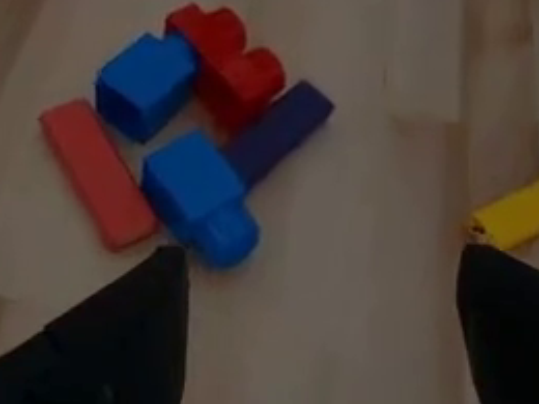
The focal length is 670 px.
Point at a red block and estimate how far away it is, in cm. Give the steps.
Pixel: (104, 183)
Opposite edges: (74, 186), (121, 160)
Size in the image = sqrt((121 - 74)^2 + (186 - 160)^2) = 54 px
True size: about 2.4 cm
Distance = focal length * true size / size in the image = 670 * 2.4 / 54 = 29.8 cm
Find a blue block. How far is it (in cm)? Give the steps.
Pixel: (191, 181)
Opposite edges: (165, 147), (240, 259)
Size in the image = sqrt((240 - 165)^2 + (259 - 147)^2) = 135 px
True size: about 6.1 cm
Distance = focal length * true size / size in the image = 670 * 6.1 / 135 = 30.3 cm
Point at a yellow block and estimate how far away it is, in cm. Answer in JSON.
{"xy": [527, 212], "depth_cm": 35.3}
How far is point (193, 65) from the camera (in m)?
0.333
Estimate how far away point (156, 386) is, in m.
0.084
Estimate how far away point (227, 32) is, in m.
0.351
